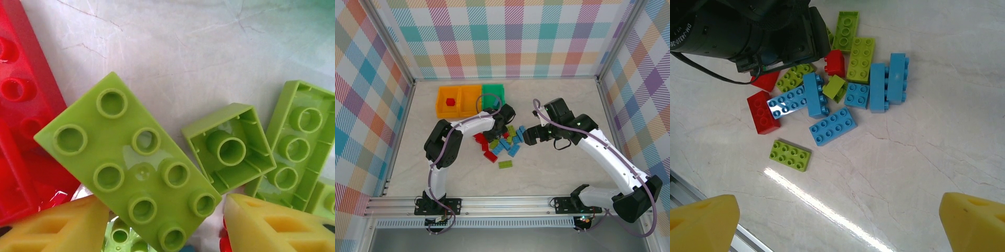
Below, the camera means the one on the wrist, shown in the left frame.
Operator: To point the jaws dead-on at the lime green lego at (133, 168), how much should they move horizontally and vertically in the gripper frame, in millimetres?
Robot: 11mm to the left; 29mm up.
